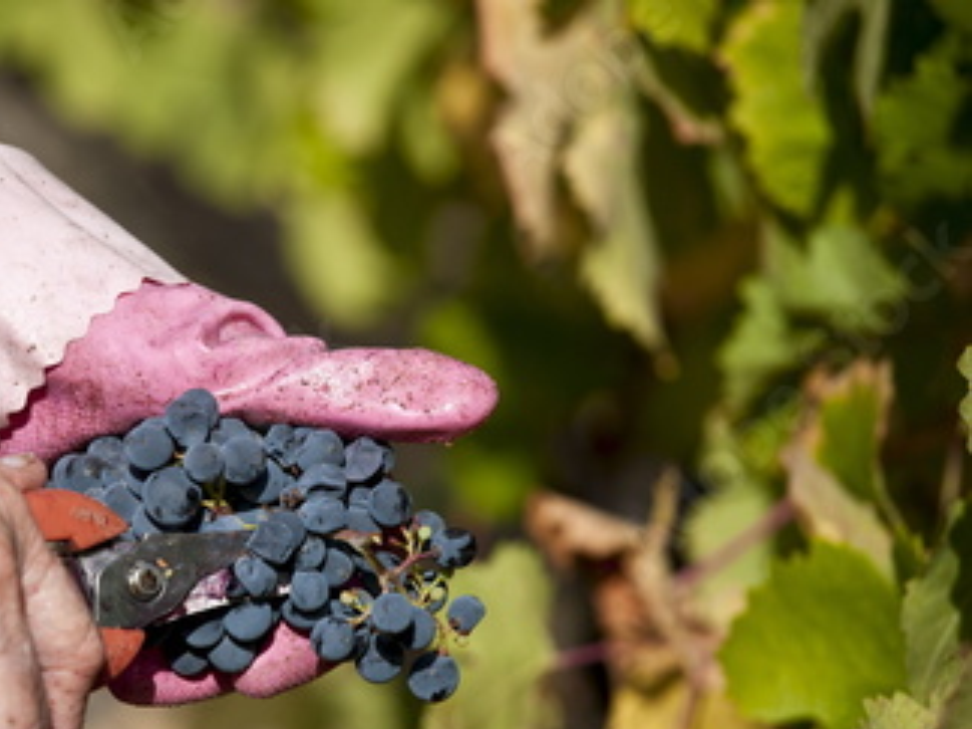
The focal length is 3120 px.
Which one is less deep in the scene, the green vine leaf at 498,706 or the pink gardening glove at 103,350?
the pink gardening glove
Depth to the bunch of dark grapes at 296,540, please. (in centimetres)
109.2 cm
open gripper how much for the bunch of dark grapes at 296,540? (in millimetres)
93 mm
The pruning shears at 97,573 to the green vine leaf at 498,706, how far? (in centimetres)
47.0 cm
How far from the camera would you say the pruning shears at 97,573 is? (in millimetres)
1095 mm
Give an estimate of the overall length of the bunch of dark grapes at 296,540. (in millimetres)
149 mm
